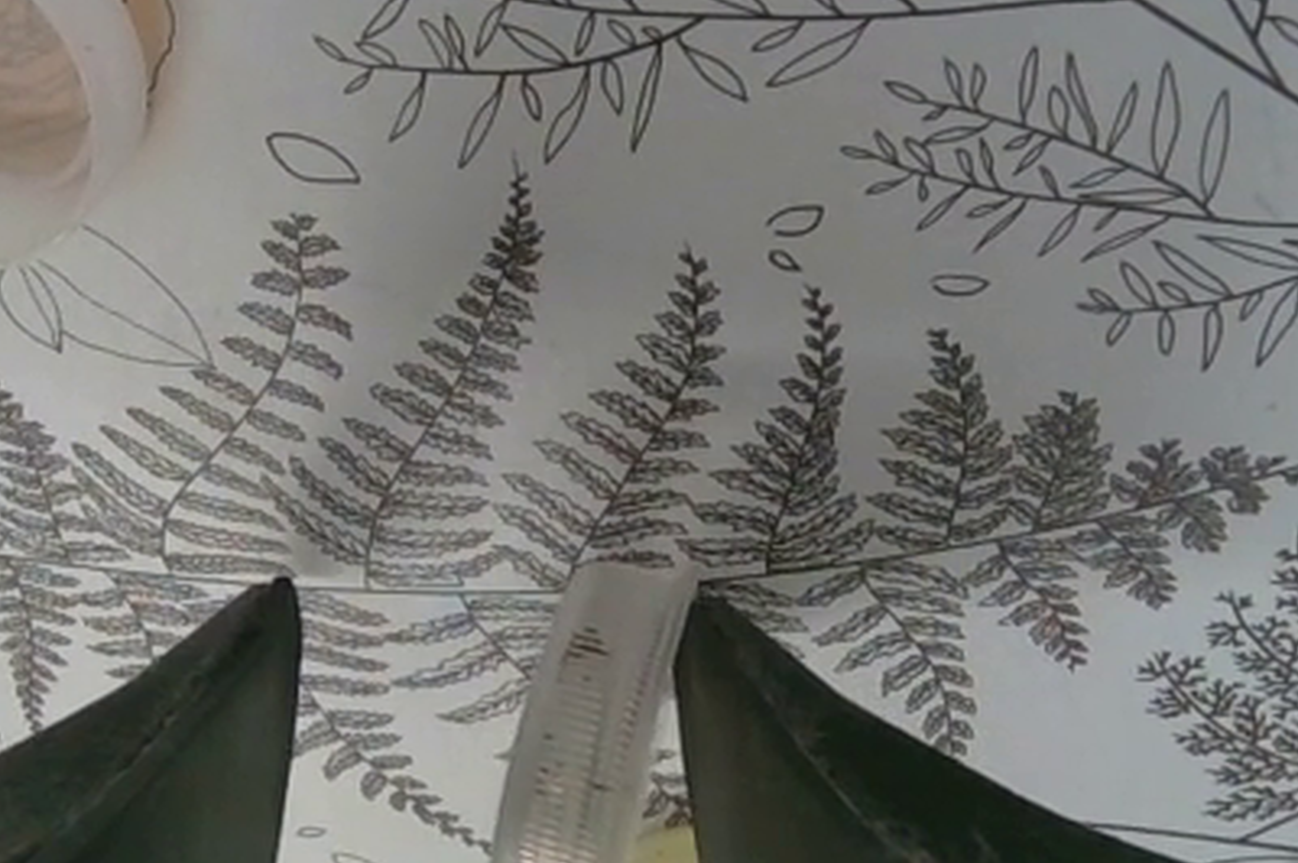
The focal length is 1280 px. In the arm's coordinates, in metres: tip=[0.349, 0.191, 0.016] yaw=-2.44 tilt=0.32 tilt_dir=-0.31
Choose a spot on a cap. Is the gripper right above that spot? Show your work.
Cap: pixel (592, 751)
Spot straight below the gripper: (490, 594)
Gap right in the picture ~ 0.016 m
Gap up in the picture ~ 0.001 m
Picture right, in the arm's axes = (cos(yaw), sin(yaw)) = (cos(-2.44), sin(-2.44)) = (-0.764, -0.645)
Picture up, in the arm's axes = (-sin(yaw), cos(yaw)) = (0.645, -0.764)
Move = gap right * picture right + gap up * picture up = 0.016 * (-0.764, -0.645) + 0.001 * (0.645, -0.764) = (-0.012, -0.011) m
New position = tip + move = (0.349, 0.191) + (-0.012, -0.011) = (0.337, 0.180) m
Length of the move = sqrt((-0.012)**2 + (-0.011)**2) = 0.016 m
Lined up (within 0.02 m)? 0.016 < 0.02, so yes
